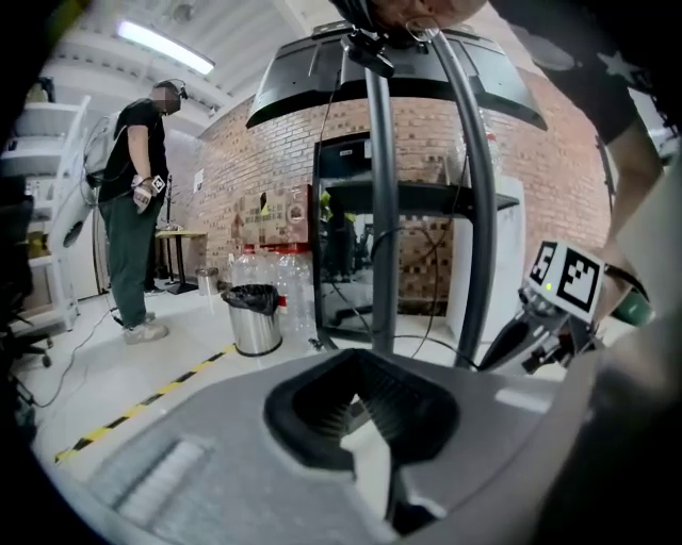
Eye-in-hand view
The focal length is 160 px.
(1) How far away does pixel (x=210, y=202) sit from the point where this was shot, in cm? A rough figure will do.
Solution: 150 cm
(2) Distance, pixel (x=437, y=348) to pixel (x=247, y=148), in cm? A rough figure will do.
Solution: 220 cm
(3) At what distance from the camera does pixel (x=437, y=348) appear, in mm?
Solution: 638 mm
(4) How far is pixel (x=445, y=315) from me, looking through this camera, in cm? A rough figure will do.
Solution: 92 cm
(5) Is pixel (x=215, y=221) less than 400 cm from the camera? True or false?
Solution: true
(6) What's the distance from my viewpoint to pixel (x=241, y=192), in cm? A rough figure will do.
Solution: 131 cm
